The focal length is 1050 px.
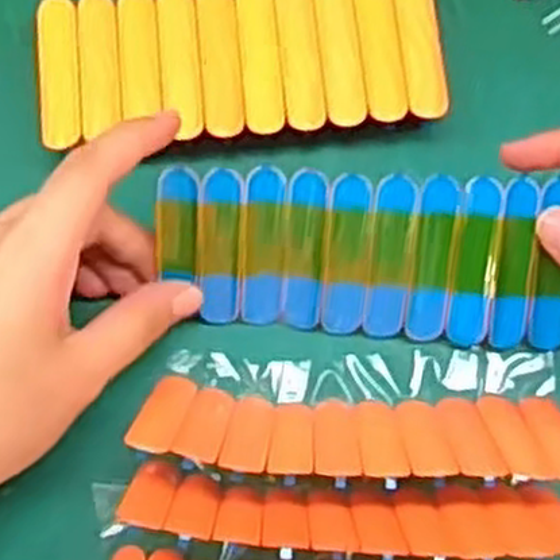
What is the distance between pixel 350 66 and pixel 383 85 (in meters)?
0.015

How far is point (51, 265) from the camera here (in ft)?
1.098

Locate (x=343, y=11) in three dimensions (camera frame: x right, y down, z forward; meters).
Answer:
(0.025, -0.105, 0.416)

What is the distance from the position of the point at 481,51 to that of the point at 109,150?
0.171 metres

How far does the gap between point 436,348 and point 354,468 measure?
3.01 inches

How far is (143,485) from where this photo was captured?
358mm

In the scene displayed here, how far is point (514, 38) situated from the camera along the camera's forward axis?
1.427ft

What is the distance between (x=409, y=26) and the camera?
41.4 cm

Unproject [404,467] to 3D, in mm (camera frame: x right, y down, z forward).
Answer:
(40, 61, 337)

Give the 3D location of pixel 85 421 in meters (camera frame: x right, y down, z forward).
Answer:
(-0.072, 0.053, 0.384)

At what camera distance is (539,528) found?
13.42 inches

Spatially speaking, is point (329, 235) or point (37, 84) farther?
point (37, 84)

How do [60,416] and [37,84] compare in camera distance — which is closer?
[60,416]

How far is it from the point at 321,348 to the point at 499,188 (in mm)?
89

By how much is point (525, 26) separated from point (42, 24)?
195 mm

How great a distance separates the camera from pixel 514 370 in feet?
1.293

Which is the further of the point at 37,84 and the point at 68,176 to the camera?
the point at 37,84

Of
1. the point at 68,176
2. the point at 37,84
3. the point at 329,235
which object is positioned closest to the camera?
the point at 68,176

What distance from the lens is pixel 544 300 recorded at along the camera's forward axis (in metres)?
0.389

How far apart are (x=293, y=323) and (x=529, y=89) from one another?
138mm

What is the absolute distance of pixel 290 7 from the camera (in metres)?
0.417

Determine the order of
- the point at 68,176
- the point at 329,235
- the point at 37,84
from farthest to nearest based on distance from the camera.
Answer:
1. the point at 37,84
2. the point at 329,235
3. the point at 68,176

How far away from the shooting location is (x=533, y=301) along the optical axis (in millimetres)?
388
